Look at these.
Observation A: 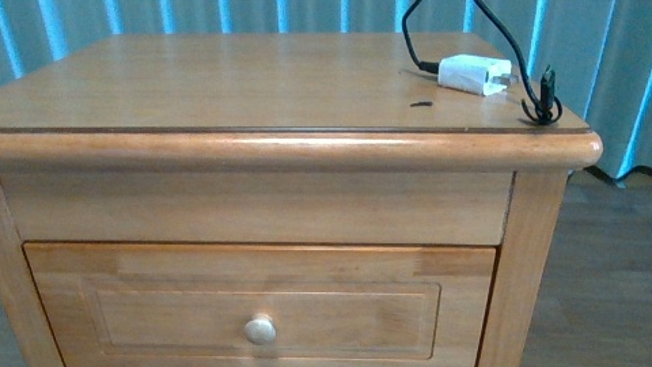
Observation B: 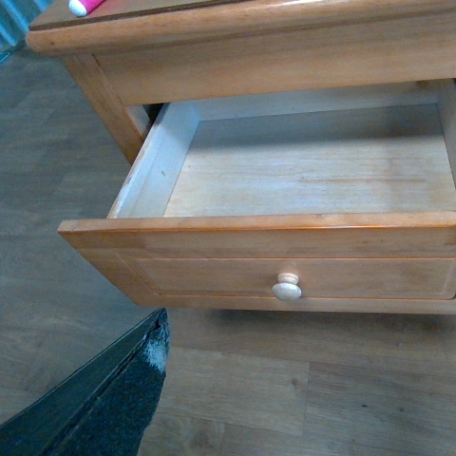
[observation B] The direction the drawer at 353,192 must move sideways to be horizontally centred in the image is left.
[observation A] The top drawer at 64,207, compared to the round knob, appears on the left side in the image.
